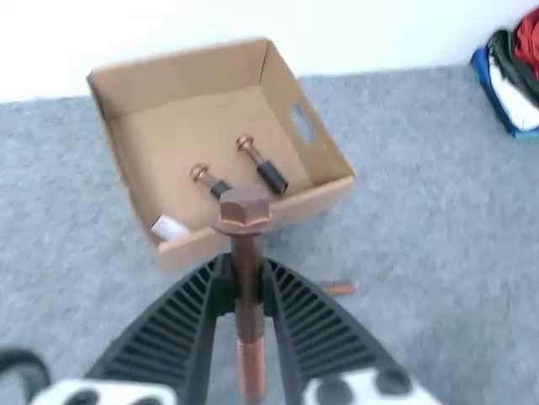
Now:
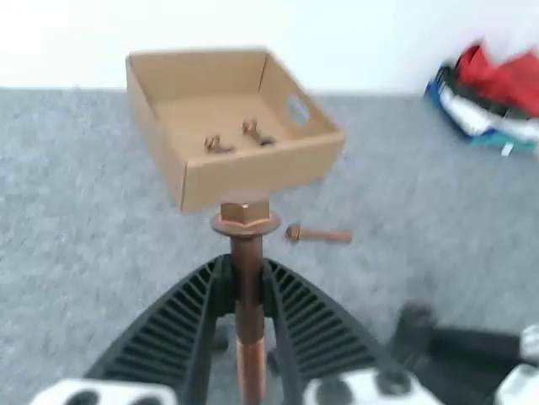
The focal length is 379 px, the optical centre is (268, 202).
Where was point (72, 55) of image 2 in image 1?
[27, 65]
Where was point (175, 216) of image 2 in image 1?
[155, 278]
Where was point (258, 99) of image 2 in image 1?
[260, 92]
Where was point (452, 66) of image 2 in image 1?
[511, 29]
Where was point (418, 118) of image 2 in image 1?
[455, 100]
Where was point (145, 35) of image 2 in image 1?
[112, 33]
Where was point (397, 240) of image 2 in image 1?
[406, 288]
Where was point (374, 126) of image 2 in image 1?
[399, 120]
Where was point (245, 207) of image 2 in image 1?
moved
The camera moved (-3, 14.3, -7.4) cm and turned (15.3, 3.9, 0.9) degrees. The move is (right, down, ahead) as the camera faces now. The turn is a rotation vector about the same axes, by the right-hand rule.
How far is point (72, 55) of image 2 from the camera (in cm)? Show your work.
In image 1: (27, 65)
Lens distortion: small
With the camera's turn undone = (27, 65) rotated by (-15.3, -3.9, -0.9) degrees = (3, 172)
Disparity in y = 172 - 55 = 117 px
Pixels from centre = 172 - 202 = -30 px
Depth = (focal length × move down - pixels from centre × move ahead) / disparity = (379 × 14.3 - (-30) × (-7.4)) / 117 = (5419.7 - 222) / 117 = 5197.7 / 117 = 44.4 cm
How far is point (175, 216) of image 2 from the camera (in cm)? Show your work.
In image 1: (155, 278)
Lens distortion: small
With the camera's turn undone = (155, 278) rotated by (-15.3, -3.9, -0.9) degrees = (116, 398)
Disparity in y = 398 - 216 = 182 px
Pixels from centre = 398 - 202 = 196 px
Depth = (focal length × move down - pixels from centre × move ahead) / disparity = (379 × 14.3 - 196 × (-7.4)) / 182 = (5419.7 - (-1450.4)) / 182 = 6870.1 / 182 = 37.7 cm
